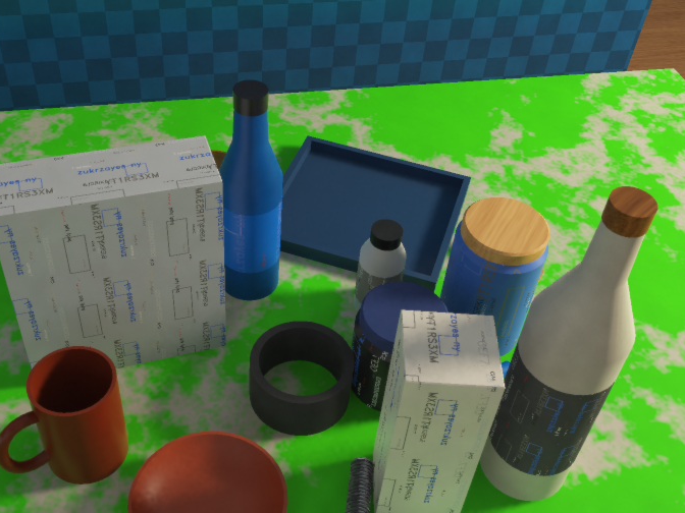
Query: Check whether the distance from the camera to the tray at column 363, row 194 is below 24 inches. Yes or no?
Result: no
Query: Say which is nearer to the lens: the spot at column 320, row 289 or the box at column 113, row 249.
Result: box at column 113, row 249
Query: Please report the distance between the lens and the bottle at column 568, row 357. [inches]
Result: 22.9
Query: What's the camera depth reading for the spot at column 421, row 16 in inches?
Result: 48.1
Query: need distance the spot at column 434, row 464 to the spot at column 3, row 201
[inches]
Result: 14.8
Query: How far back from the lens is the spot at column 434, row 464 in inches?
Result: 24.5
